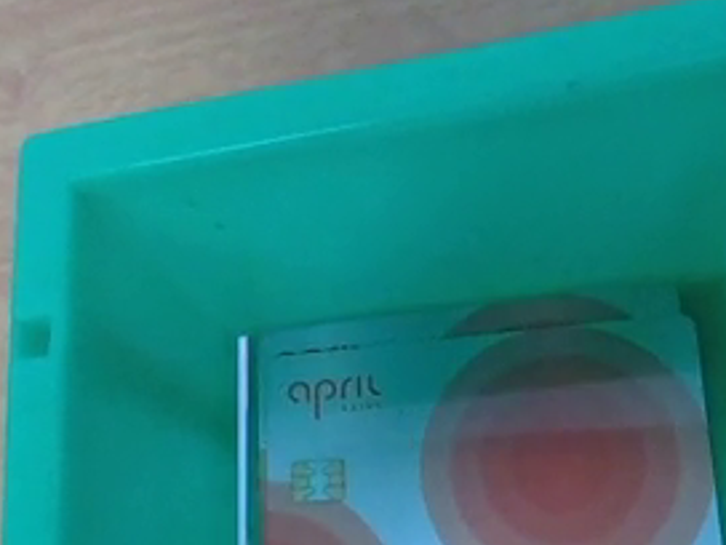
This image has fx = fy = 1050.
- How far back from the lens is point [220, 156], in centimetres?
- About 15.8 centimetres.
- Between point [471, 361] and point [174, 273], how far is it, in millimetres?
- Looks like 62 millimetres.
